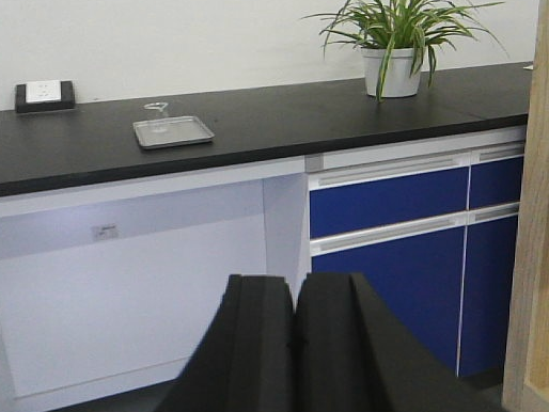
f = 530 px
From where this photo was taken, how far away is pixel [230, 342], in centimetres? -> About 8.7 centimetres
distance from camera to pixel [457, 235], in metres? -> About 1.250 metres
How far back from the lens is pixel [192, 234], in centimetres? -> About 143.6 centimetres
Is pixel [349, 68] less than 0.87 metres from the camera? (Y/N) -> N
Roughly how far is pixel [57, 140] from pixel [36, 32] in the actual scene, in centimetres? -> About 52.8 centimetres
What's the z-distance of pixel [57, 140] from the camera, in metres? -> About 1.159 metres
